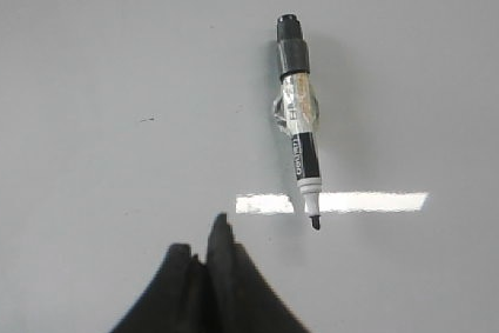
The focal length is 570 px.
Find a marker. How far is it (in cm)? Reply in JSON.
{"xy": [295, 107], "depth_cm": 35.6}
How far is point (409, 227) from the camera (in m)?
0.369
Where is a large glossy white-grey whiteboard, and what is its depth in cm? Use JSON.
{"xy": [55, 84], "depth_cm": 38.1}
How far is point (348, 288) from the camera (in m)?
0.362
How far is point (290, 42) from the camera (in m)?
0.363
